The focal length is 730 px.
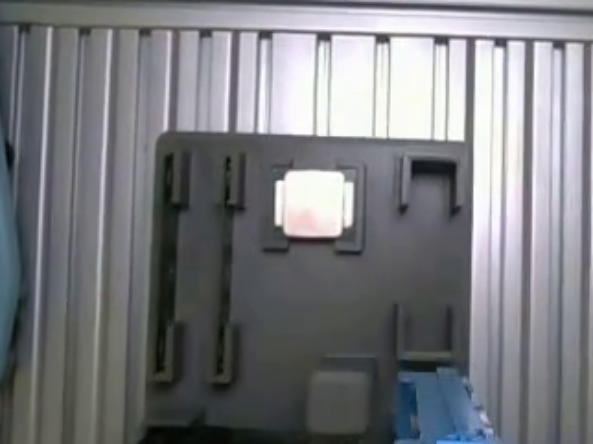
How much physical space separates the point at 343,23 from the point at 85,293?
0.246 meters

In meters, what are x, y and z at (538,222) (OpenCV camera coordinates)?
(0.160, 0.000, 0.465)

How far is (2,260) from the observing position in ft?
1.524

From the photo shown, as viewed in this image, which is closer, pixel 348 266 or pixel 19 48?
pixel 348 266

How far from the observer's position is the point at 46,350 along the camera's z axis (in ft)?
1.619

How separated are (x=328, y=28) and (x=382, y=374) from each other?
0.232 meters

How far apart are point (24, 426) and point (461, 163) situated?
328 mm

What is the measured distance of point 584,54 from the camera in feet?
1.555

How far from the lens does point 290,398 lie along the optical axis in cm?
46.3

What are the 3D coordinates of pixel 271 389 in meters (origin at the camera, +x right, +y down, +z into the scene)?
(-0.015, 0.107, 0.465)

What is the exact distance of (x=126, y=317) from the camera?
0.489 meters

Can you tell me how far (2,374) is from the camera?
468 millimetres

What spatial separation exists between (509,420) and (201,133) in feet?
0.901

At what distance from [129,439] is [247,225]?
6.25 inches

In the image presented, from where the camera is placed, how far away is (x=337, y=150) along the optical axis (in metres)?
0.476

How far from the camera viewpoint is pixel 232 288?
47.5 cm

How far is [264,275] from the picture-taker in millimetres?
474

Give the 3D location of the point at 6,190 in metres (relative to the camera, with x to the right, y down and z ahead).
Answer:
(-0.175, -0.019, 0.472)

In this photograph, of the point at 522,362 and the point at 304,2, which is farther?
the point at 304,2

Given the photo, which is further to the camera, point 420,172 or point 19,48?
point 19,48
